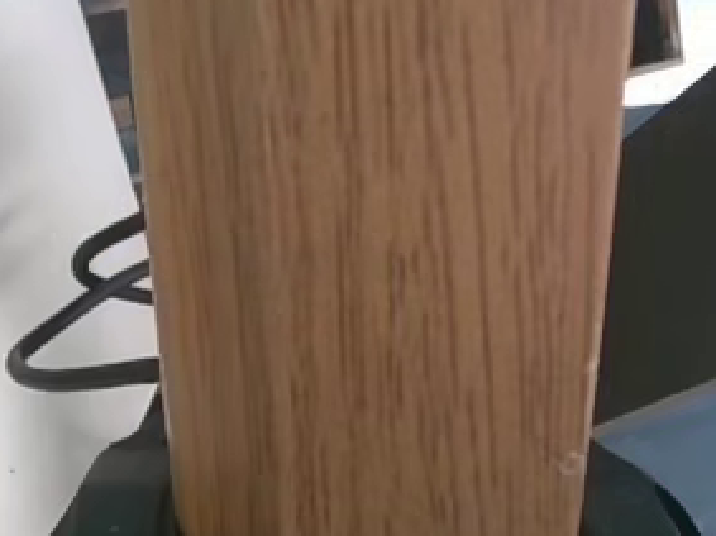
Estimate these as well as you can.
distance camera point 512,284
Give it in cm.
I'd estimate 6 cm.

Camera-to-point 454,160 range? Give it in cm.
Roughly 6 cm from the viewpoint.

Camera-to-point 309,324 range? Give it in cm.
Somewhere near 6 cm.

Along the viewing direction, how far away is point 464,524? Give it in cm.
The camera is 7 cm from point 464,524.

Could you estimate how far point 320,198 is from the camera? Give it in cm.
Around 6 cm.

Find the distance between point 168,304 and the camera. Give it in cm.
Estimated at 7 cm.

